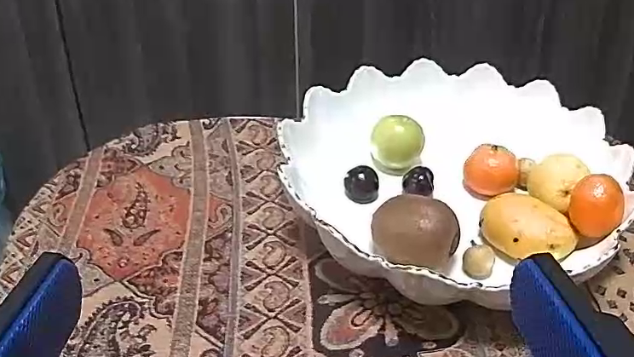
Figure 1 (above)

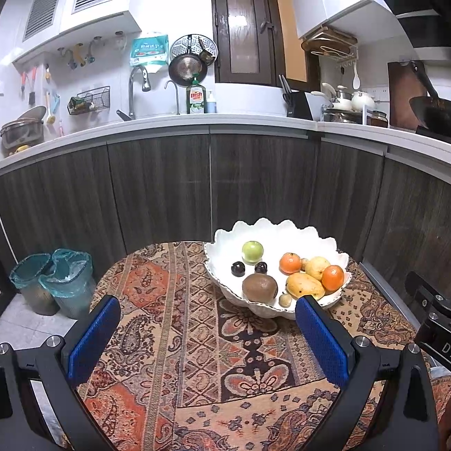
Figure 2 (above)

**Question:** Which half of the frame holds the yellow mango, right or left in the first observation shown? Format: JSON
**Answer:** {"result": "right"}

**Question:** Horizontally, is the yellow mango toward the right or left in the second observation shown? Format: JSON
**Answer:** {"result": "right"}

